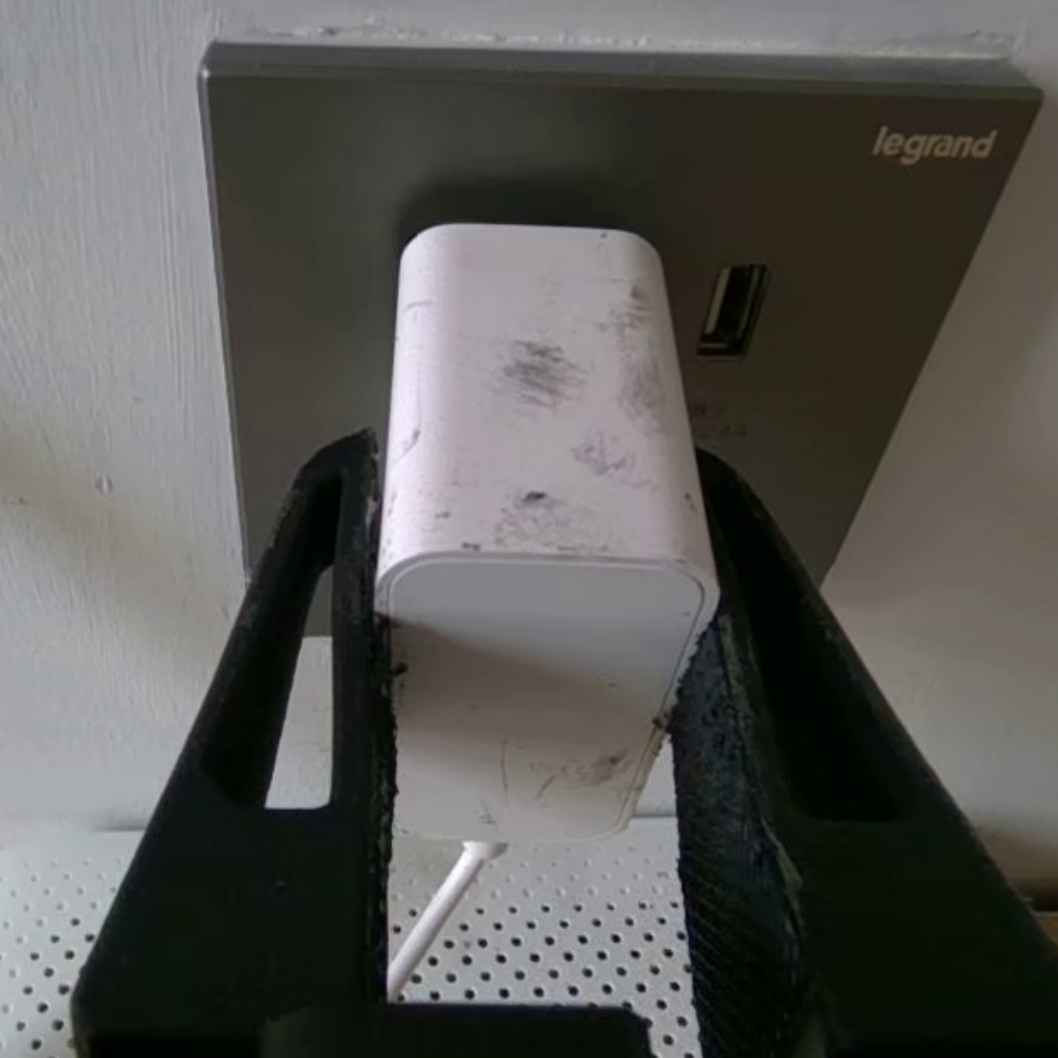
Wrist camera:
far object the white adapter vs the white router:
The white router.
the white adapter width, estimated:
29 mm.
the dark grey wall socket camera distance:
131 mm.
